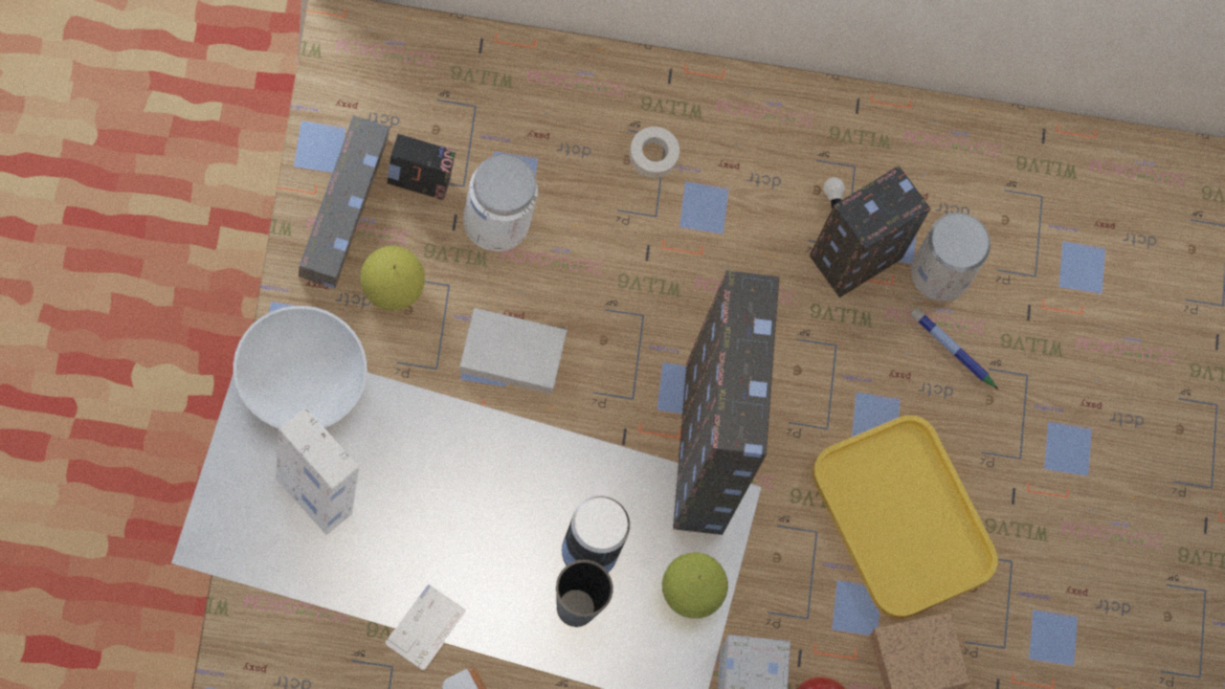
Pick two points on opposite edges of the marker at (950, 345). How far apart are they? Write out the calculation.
Actual size ≈ 13.7 cm
Edge pixels: (913, 310), (998, 389)
Size in pixels = √((998 − 913)² + (389 − 310)²) = 116 px
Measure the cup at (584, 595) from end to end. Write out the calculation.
Actual size ≈ 7.5 cm
Edge pixels: (584, 560), (584, 625)
Size in pixels = 625 − 560 = 65 px
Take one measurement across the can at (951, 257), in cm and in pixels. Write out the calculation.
Actual size ≈ 7.1 cm
Edge pixels: (924, 241), (976, 272)
Size in pixels = √((976 − 924)² + (272 − 241)²) = 61 px
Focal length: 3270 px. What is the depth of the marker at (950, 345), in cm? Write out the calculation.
Distance from the camera = focal length × actual size ÷ size in pixels = 3270 × 13.7 ÷ 116 = 386.2 cm
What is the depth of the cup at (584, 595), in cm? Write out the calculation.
Distance from the camera = focal length × actual size ÷ size in pixels = 3270 × 7.5 ÷ 65 = 377.3 cm
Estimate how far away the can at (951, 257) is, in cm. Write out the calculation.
Distance from the camera = focal length × actual size ÷ size in pixels = 3270 × 7.1 ÷ 61 = 380.6 cm
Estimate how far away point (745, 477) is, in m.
3.55
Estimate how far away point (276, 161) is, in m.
4.64
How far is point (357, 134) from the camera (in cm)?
383.6
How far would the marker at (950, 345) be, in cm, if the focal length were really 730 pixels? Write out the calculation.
Distance from the camera = focal length × actual size ÷ size in pixels = 730 × 13.7 ÷ 116 = 86.2 cm
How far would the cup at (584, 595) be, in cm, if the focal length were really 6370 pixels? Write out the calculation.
Distance from the camera = focal length × actual size ÷ size in pixels = 6370 × 7.5 ÷ 65 = 735.0 cm
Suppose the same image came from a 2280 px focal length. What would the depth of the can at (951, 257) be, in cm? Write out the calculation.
Distance from the camera = focal length × actual size ÷ size in pixels = 2280 × 7.1 ÷ 61 = 265.4 cm
